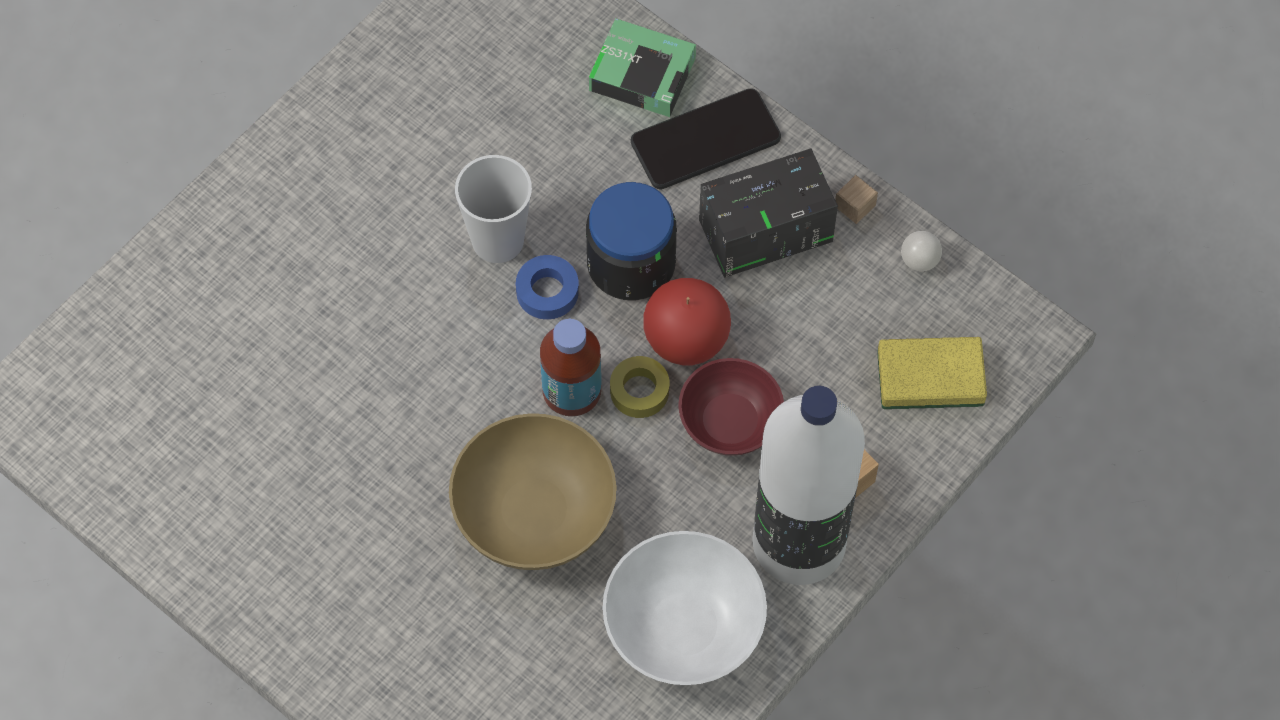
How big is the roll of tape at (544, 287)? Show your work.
Physical size ≈ 6.0 cm
Endpoints: (516, 287), (578, 287)
Apparent size = 578 - 516 = 62 px
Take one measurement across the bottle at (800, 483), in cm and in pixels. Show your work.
Physical size ≈ 8.5 cm
Endpoints: (759, 477), (855, 493)
Apparent size = sqrt((855 - 759)^2 + (493 - 477)^2) = 97 px
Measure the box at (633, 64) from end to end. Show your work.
Physical size ≈ 9.3 cm
Endpoints: (599, 53), (685, 81)
Apparent size = sqrt((685 - 599)^2 + (81 - 53)^2) = 90 px
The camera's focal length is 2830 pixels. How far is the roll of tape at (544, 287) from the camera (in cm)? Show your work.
Distance = focal length * physical size / apparent size = 2830 * 6.0 / 62 = 273.9 cm
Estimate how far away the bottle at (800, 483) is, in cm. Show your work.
Distance = focal length * physical size / apparent size = 2830 * 8.5 / 97 = 248.0 cm
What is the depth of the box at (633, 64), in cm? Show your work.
Distance = focal length * physical size / apparent size = 2830 * 9.3 / 90 = 292.4 cm
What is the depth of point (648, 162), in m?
2.824
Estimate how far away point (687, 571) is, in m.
2.630
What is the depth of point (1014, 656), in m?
3.264
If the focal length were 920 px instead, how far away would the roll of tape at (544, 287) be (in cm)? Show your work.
Distance = focal length * physical size / apparent size = 920 * 6.0 / 62 = 89.0 cm
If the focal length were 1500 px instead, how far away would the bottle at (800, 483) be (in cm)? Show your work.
Distance = focal length * physical size / apparent size = 1500 * 8.5 / 97 = 131.4 cm
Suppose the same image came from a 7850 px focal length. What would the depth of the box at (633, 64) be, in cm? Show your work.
Distance = focal length * physical size / apparent size = 7850 * 9.3 / 90 = 811.2 cm
